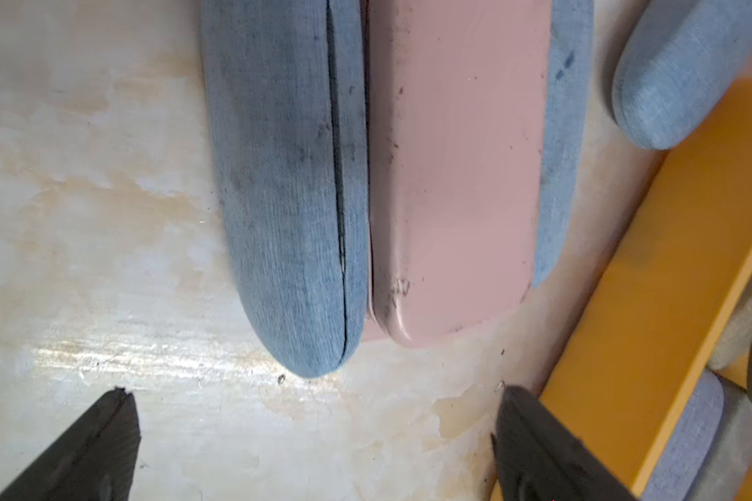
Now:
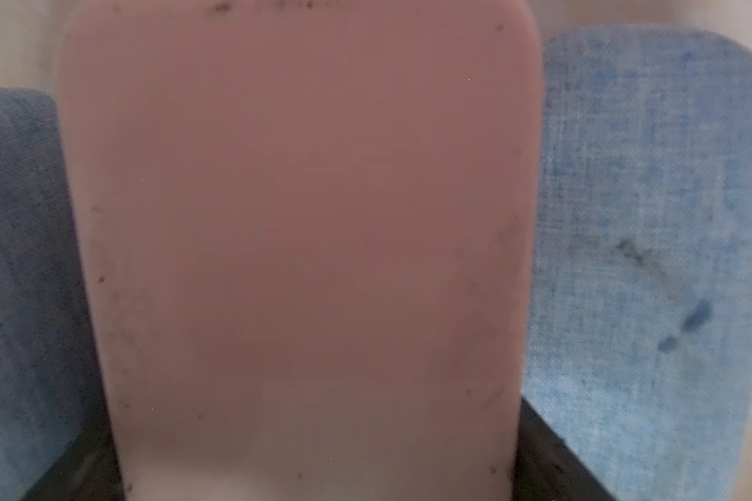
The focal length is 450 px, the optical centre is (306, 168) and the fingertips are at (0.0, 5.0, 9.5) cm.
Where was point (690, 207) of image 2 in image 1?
[566, 3]
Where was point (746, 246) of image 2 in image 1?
[585, 26]
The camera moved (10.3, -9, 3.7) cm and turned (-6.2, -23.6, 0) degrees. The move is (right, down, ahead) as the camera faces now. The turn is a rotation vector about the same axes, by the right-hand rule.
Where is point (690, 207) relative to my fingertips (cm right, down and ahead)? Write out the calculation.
Match in image 1: (566, 3)
Lens distortion: small
Corrected for the turn = (566, 3) rotated by (6.2, 23.6, 0) degrees = (952, -153)
Shift in y = -153 - 207 = -360 px
Pixels from centre = -153 - 168 = -321 px
Depth = (focal length × move down - pixels from centre × move ahead) / shift = (450 × (-9) - (-321) × 3.7) / (-360) = (-4050 - (-1187.7)) / (-360) = -2862.3 / (-360) = 8.0 cm
Right of the camera = (x - centre x) × depth / focal length = (690 - 306) × 8.0 / 450 = 6.8 cm
Down from the camera = (y - centre y) × depth / focal length = (207 - 168) × 8.0 / 450 = 0.7 cm
From the fingertips = (right, down, depth) - fingertips = (6.8, 0.7, 8.0) - (0.0, 5.0, 9.5) = (6.8, -4.3, -1.5) cm
Would closing now pinch that exact spot? no
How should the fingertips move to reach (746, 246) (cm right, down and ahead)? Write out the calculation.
Match in image 1: (585, 26)
Lens distortion: small
Corrected for the turn = (585, 26) rotated by (6.2, 23.6, 0) degrees = (992, -121)
Shift in y = -121 - 246 = -367 px
Pixels from centre = -121 - 168 = -289 px
Depth = (focal length × move down - pixels from centre × move ahead) / shift = (450 × (-9) - (-289) × 3.7) / (-367) = (-4050 - (-1069.3)) / (-367) = -2980.7 / (-367) = 8.1 cm
Right of the camera = (x - centre x) × depth / focal length = (746 - 306) × 8.1 / 450 = 7.9 cm
Down from the camera = (y - centre y) × depth / focal length = (246 - 168) × 8.1 / 450 = 1.4 cm
From the fingertips = (right, down, depth) - fingertips = (7.9, 1.4, 8.1) - (0.0, 5.0, 9.5) = (7.9, -3.6, -1.4) cm
Would closing now pinch that exact spot? no
